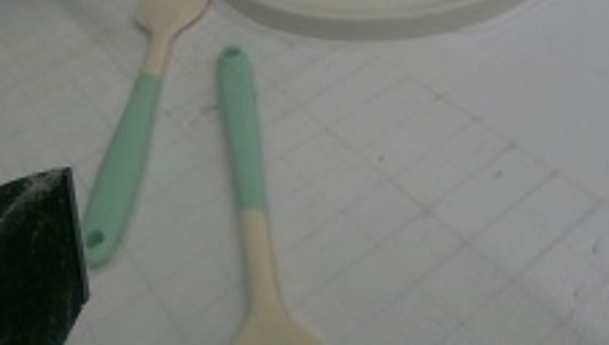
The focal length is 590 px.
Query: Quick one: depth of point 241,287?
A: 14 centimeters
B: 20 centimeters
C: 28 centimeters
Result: B: 20 centimeters
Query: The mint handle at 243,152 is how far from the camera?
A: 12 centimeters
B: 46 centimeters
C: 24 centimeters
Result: C: 24 centimeters
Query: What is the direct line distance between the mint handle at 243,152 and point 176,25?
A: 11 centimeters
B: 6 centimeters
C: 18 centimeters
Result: A: 11 centimeters
